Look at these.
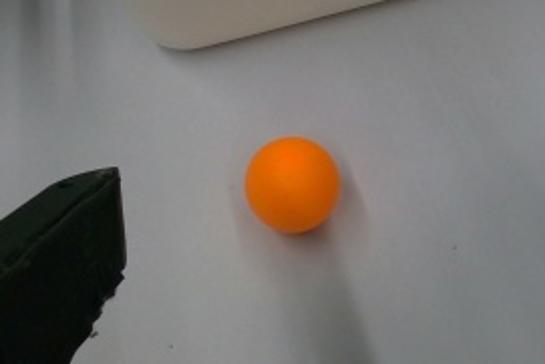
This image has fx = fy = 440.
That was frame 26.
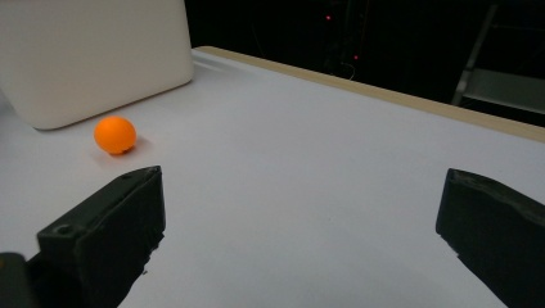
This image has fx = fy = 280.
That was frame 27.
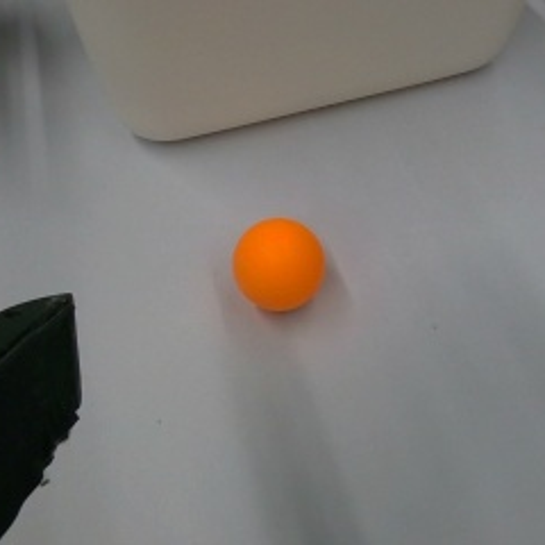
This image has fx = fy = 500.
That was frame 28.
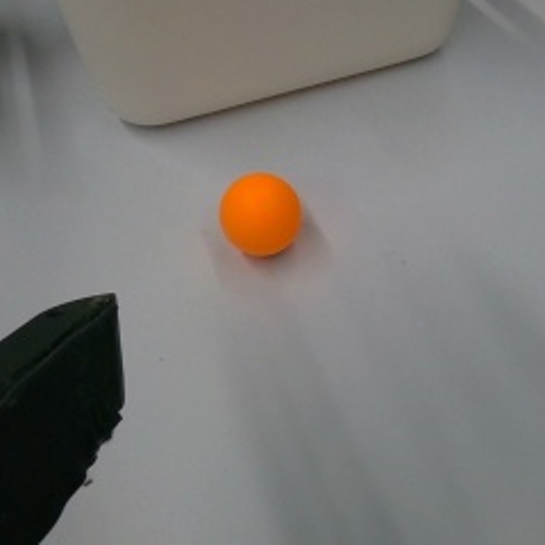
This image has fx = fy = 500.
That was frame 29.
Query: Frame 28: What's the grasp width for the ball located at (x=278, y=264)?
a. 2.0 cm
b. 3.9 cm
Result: b.
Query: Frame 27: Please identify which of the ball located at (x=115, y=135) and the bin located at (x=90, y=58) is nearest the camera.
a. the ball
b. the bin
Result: a.
